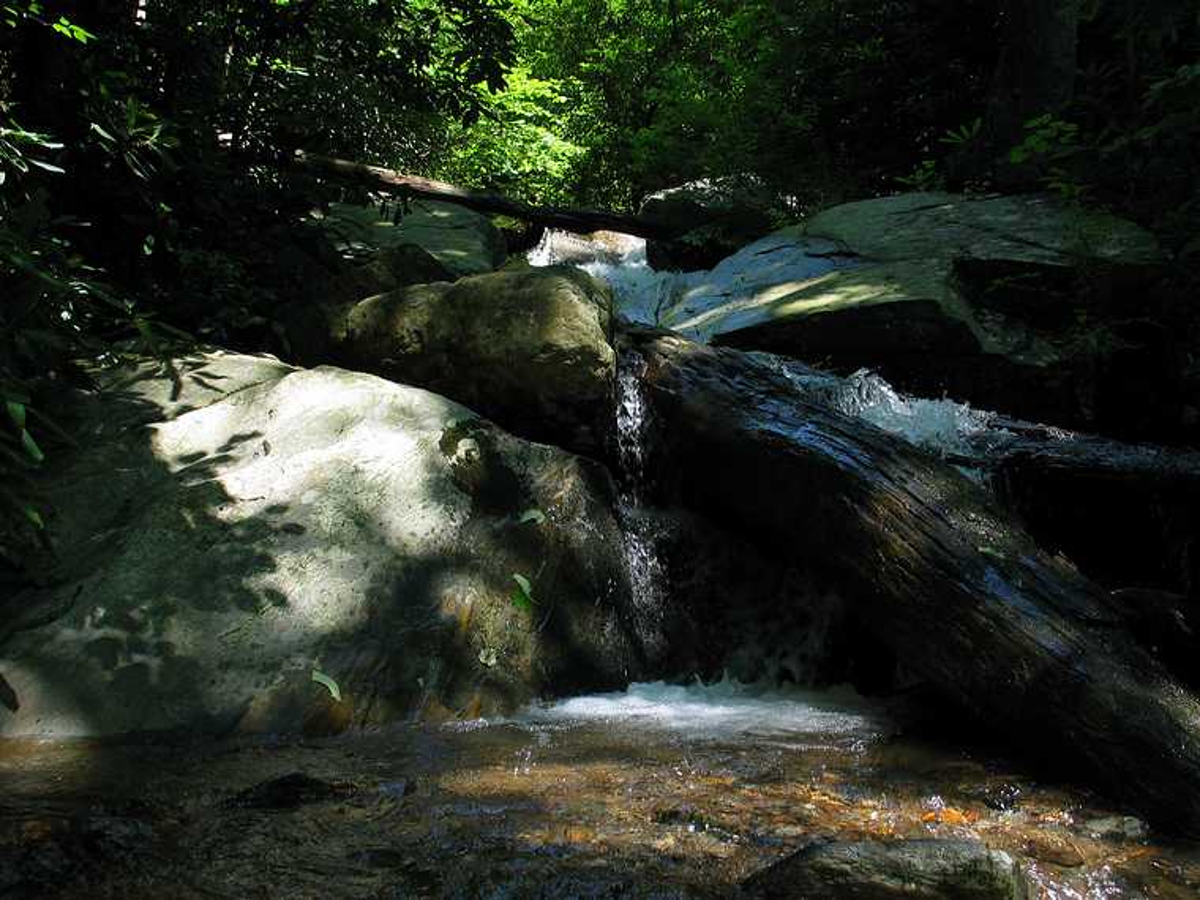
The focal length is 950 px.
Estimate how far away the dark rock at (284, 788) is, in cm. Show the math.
Endpoints: (228, 806), (353, 783)
Physical span: about 37.6 cm
Span in pixels = sqrt((353 - 228)^2 + (806 - 783)^2) = 127 px
Depth = focal length * physical span / span in pixels = 950 * 37.6 / 127 = 281.3 cm
